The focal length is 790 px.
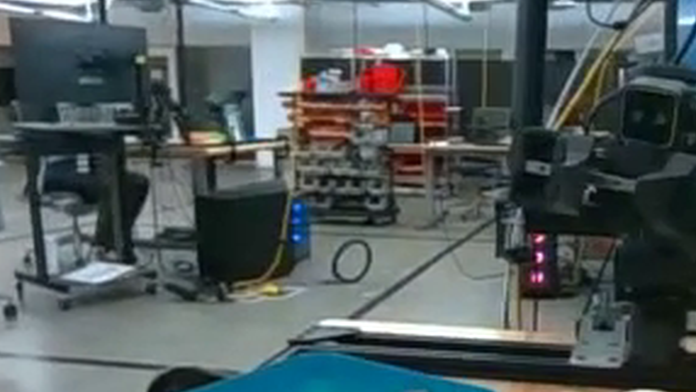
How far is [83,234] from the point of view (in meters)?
4.922

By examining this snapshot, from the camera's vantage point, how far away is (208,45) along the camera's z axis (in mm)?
5712

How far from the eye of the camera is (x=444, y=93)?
17.863ft

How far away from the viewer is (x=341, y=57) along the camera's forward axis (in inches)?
219.35

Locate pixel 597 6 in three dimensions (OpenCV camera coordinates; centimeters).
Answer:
(39.6, -30.3, 123.8)

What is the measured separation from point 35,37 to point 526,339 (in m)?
4.082

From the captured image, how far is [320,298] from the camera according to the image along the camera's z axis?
4386 millimetres

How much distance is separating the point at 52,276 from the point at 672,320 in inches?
169.04

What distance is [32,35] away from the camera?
14.439 feet

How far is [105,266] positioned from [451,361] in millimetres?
4206

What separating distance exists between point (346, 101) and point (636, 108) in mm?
5011

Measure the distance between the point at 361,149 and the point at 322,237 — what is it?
690mm

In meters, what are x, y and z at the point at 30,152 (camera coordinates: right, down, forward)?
(-1.588, -0.204, 4.483)

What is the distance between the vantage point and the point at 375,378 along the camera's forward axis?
0.610 metres

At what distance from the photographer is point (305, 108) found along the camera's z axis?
18.302 ft

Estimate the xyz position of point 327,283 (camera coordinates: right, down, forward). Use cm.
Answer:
(-10.5, 51.6, 469.6)

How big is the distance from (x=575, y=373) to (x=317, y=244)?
4.912 m

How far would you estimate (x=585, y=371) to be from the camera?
28.42 inches
